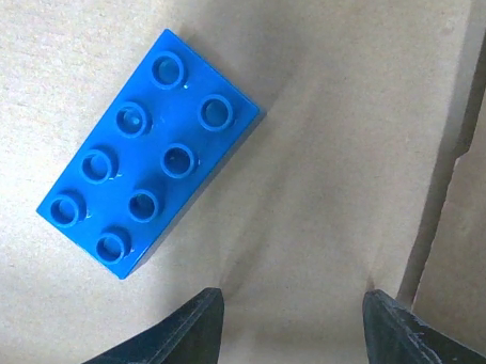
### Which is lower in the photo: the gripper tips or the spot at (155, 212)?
The gripper tips.

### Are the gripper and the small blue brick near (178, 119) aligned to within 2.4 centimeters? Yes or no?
No.

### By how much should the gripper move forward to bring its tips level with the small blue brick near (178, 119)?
0.027 meters forward.

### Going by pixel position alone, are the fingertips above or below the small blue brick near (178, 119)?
Below.

